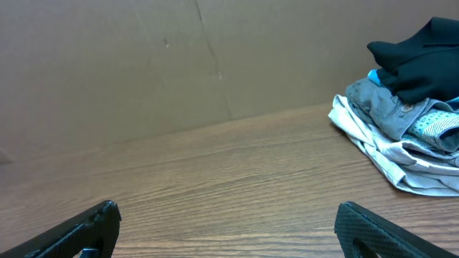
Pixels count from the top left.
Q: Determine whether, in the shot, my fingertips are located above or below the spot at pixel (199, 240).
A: The fingertips appear above the spot at pixel (199, 240) in the shot.
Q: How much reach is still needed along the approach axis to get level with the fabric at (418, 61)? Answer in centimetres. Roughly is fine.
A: 29 centimetres from the fingertips.
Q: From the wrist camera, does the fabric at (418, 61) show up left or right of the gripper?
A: The answer is right.
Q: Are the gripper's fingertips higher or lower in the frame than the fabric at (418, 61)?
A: The gripper's fingertips are lower in the frame.
